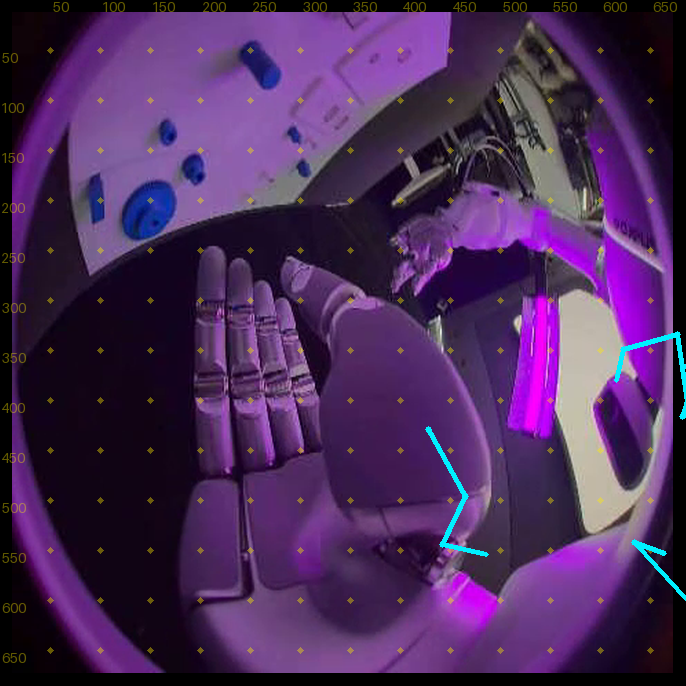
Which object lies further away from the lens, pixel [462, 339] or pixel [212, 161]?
Pixel [462, 339].
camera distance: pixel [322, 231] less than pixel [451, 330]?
Yes.
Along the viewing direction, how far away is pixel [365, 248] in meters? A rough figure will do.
1.5 metres.
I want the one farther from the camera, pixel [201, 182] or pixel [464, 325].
Pixel [464, 325].
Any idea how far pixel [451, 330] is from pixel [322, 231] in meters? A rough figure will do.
2.2 metres.
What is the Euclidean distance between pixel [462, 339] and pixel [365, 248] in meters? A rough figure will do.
1.7 metres.
